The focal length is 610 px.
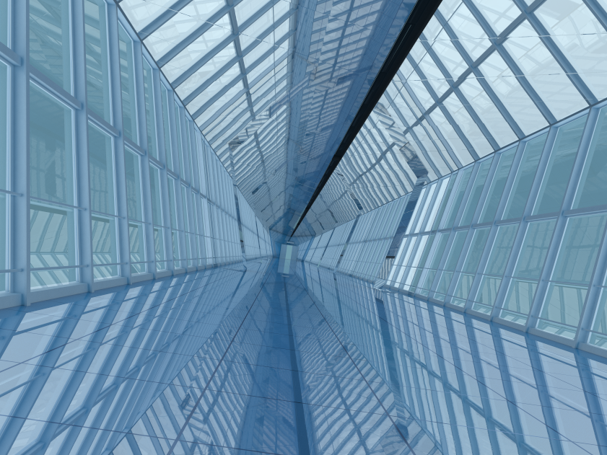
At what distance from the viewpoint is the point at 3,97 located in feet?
102

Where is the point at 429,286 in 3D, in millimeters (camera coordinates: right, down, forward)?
(6994, 3071, 36171)

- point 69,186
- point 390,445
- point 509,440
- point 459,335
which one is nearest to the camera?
point 390,445

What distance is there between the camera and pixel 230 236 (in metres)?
22.5

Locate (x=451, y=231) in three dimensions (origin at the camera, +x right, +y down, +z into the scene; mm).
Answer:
(4699, 79, 20243)

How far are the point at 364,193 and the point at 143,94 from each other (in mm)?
19421

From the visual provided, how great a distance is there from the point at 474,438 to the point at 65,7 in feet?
114

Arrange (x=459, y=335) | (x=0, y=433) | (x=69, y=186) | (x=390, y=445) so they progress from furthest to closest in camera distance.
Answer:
(x=69, y=186) → (x=459, y=335) → (x=390, y=445) → (x=0, y=433)

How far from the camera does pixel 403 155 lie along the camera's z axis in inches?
712

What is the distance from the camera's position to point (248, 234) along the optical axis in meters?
41.6

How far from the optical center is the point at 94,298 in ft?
24.3

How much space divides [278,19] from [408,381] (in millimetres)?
5293

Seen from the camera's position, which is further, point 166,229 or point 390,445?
point 166,229

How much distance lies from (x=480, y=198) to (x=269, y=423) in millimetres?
16044

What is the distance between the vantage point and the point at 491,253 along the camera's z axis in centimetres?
3204

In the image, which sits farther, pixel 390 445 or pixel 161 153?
pixel 161 153

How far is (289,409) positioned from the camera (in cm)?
356

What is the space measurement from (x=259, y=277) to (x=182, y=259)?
3.65 m

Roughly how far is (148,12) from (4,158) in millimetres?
22046

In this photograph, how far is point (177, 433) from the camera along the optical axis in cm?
288

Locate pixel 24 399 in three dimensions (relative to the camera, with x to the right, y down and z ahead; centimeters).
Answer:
(-121, 71, 303)

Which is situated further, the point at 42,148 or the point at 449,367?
the point at 42,148

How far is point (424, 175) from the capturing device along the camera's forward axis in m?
23.5
